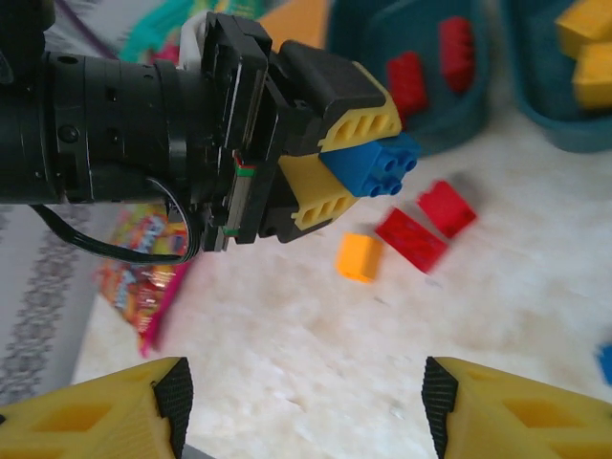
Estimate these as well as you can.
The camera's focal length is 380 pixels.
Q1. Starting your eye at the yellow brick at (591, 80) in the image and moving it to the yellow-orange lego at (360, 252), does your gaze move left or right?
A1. left

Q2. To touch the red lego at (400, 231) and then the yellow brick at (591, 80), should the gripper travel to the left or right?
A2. right

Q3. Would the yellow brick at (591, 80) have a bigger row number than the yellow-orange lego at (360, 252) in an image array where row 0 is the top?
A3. no

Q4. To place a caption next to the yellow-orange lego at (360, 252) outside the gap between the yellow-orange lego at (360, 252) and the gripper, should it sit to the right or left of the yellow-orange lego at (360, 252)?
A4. right

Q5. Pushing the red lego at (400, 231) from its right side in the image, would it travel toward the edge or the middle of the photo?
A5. the middle

